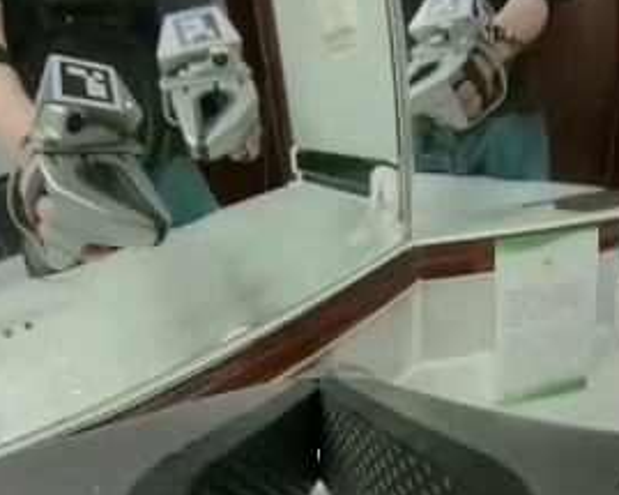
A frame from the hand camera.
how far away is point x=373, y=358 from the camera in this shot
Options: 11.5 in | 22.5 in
11.5 in
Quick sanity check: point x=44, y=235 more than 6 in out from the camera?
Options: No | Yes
Yes
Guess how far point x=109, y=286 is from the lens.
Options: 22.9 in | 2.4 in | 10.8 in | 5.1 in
22.9 in
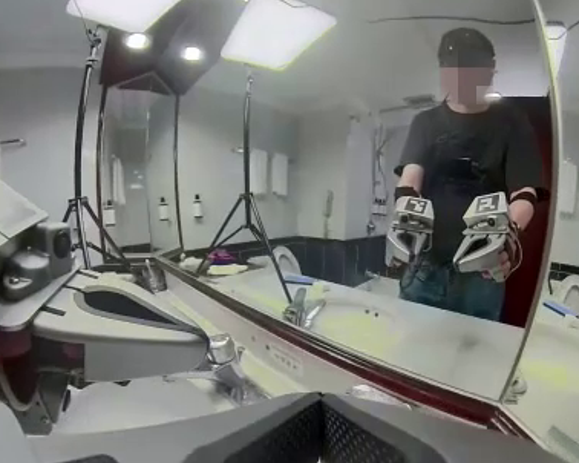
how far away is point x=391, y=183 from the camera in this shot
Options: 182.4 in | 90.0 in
90.0 in
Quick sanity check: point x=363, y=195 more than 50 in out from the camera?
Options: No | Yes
Yes
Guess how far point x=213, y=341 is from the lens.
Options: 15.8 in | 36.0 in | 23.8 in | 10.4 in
15.8 in
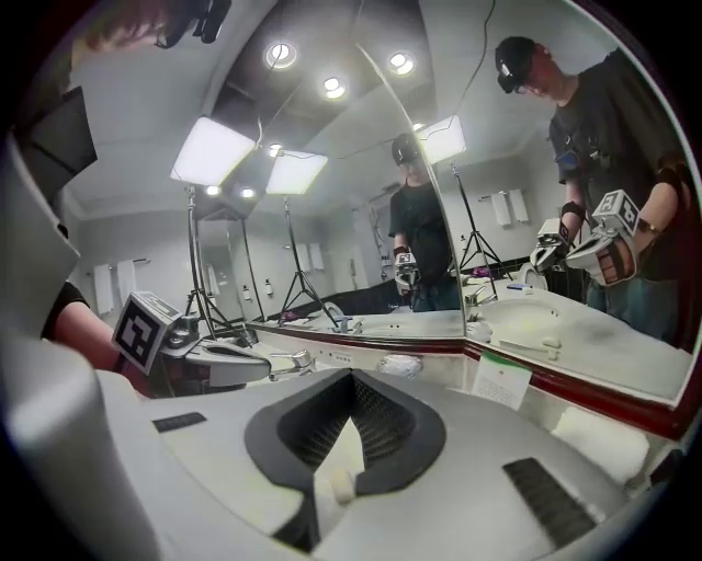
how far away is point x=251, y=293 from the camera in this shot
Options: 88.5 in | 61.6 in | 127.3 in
61.6 in
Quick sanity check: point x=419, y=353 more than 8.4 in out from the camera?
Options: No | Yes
Yes
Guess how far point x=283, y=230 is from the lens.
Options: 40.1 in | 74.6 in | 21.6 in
74.6 in
